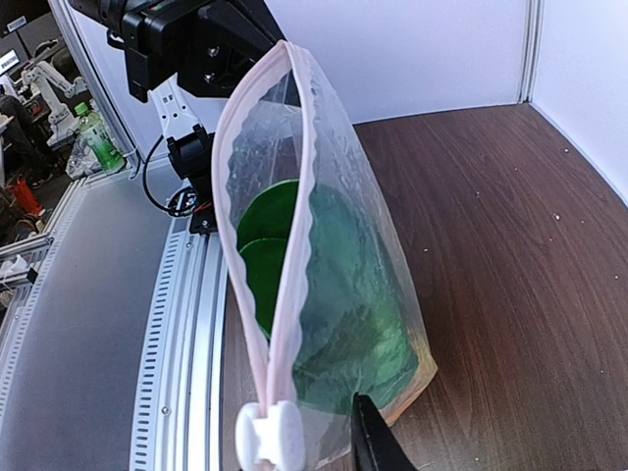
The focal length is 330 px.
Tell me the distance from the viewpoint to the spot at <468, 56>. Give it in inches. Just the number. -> 25.0
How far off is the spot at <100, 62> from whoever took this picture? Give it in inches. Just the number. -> 21.9
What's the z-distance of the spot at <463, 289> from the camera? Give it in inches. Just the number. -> 15.6
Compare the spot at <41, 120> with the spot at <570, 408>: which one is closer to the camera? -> spot at <570, 408>
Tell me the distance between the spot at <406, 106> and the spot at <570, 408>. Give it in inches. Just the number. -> 26.6
